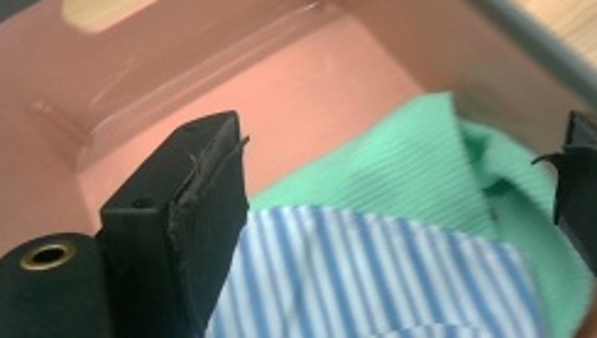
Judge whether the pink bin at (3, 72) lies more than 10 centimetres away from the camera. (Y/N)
Y
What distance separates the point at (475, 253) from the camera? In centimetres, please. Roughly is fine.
The depth is 20 centimetres.
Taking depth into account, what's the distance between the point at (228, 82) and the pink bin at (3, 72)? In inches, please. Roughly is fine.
Roughly 4 inches.
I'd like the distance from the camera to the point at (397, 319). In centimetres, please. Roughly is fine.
19 centimetres or so.
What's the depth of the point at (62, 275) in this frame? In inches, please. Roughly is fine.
Its depth is about 3 inches.
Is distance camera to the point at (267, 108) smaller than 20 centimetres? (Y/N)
N
